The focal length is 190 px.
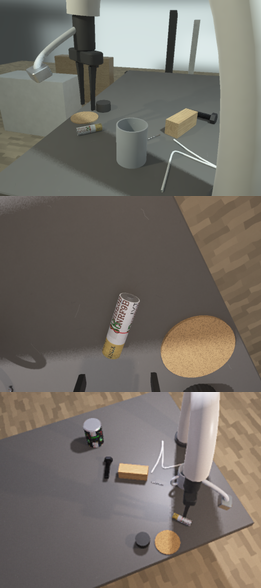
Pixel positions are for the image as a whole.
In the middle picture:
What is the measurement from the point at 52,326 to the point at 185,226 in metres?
0.169

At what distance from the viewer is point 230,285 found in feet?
3.109

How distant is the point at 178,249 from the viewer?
17.7 cm

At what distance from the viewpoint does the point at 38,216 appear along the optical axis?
6.24 inches

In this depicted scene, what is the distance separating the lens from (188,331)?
210 mm

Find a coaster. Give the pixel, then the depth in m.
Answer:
(197, 346), 0.219 m

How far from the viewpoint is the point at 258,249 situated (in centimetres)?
88.2

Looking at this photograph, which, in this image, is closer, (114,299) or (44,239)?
(44,239)

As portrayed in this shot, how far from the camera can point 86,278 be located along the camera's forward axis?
0.182 m

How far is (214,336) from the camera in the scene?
0.707ft

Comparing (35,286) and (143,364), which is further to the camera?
(143,364)

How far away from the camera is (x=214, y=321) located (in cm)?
20.7

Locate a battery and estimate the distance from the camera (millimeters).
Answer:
(120, 325), 182 millimeters

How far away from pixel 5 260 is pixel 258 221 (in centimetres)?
99.8

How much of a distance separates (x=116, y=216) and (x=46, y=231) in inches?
2.48

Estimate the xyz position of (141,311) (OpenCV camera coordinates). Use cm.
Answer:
(1.3, 1.9, 20.1)

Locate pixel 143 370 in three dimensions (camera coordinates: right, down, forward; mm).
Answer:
(16, 97, 234)
